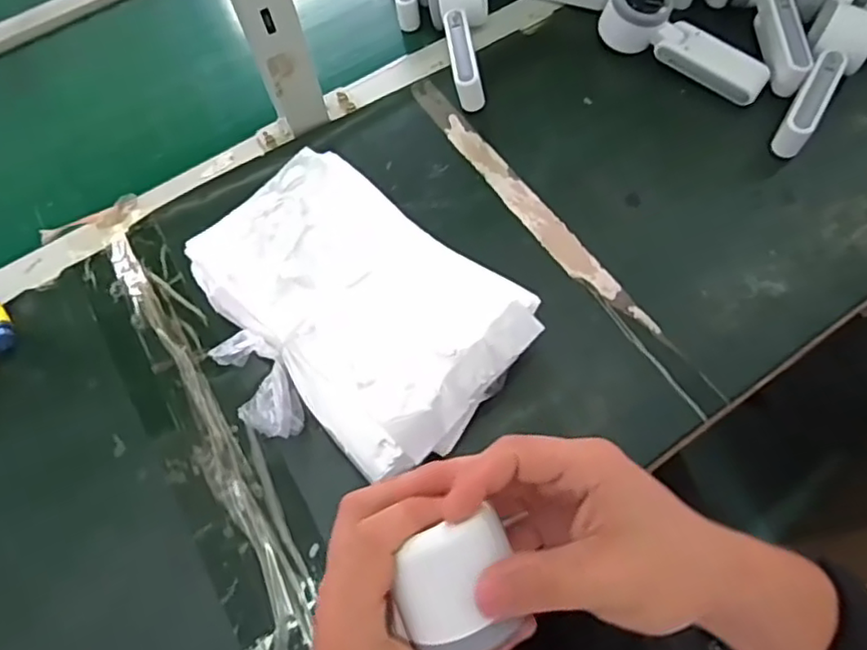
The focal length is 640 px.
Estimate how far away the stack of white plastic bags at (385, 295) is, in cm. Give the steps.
Opposite edges: (256, 190), (468, 426)
Physical size ≈ 24.4 cm
Apparent size = √((468 - 256)² + (426 - 190)²) = 317 px
Depth = focal length × physical size / apparent size = 640 × 24.4 / 317 = 49.3 cm
